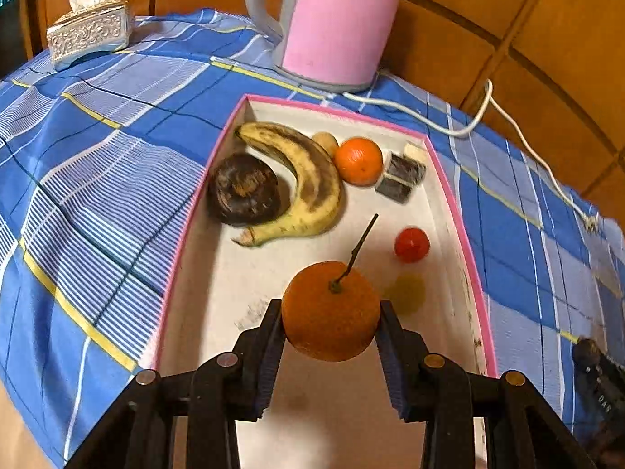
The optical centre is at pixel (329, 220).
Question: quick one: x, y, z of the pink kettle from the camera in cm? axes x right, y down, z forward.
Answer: [0.1, -22.1, 25.4]

